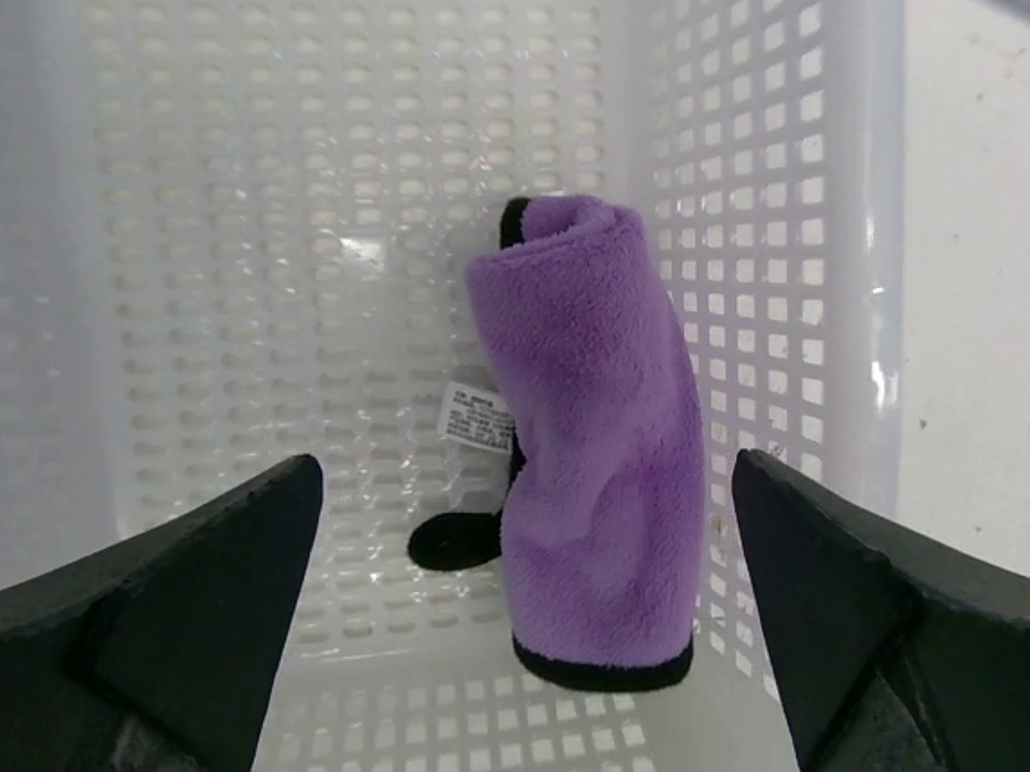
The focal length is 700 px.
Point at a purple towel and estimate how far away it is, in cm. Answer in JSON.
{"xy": [578, 326], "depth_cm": 18.6}
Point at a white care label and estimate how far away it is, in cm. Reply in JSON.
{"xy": [474, 416], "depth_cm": 25.3}
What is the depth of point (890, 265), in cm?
27.4
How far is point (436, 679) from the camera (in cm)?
25.4
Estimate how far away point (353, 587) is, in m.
0.256
